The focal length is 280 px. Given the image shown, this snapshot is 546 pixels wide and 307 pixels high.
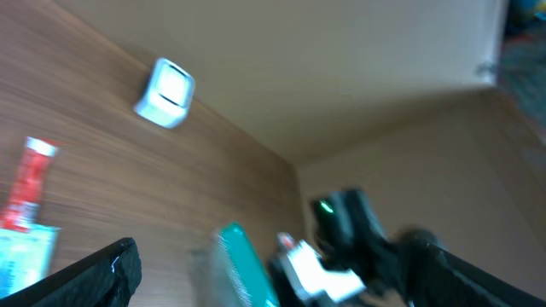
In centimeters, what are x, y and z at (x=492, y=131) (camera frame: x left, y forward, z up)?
(-66.9, 83.4, 6.9)

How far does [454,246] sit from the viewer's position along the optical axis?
0.815 meters

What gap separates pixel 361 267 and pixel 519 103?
78.6 cm

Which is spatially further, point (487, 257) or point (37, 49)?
point (487, 257)

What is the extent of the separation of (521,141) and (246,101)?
78.9 centimetres

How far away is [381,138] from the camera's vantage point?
1036mm

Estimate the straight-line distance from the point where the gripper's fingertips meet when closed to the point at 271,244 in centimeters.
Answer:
77.7

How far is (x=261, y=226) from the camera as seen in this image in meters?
0.828

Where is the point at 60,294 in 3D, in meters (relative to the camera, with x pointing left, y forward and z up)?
(0.048, 0.062, -0.032)

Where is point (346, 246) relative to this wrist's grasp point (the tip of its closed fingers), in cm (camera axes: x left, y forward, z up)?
(-8.5, 22.1, -7.1)

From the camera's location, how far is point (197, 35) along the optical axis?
621 millimetres

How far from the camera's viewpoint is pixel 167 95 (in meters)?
0.596

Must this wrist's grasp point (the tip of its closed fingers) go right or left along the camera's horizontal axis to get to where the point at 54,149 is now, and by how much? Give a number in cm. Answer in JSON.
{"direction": "left", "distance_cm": 34.6}

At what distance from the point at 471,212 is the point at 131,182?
910mm

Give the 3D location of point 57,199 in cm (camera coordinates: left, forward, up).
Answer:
(32.6, 41.4, -6.8)

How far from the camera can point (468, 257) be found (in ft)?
2.563

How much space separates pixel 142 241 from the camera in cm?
50.0

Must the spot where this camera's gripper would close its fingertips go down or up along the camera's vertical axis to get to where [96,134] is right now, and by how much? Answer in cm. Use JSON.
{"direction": "up", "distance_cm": 7.0}

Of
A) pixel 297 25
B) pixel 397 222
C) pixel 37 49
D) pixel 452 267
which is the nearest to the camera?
pixel 452 267

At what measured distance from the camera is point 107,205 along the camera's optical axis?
472mm

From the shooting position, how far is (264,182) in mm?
934

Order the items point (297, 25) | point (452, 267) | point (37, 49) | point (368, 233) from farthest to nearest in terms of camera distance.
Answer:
point (297, 25), point (37, 49), point (368, 233), point (452, 267)

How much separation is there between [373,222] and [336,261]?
6.2 centimetres

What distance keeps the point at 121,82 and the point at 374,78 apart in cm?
64.3

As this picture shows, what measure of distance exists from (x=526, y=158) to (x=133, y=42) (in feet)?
3.475

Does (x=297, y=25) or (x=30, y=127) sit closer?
(x=30, y=127)

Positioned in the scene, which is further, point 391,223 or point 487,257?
point 391,223
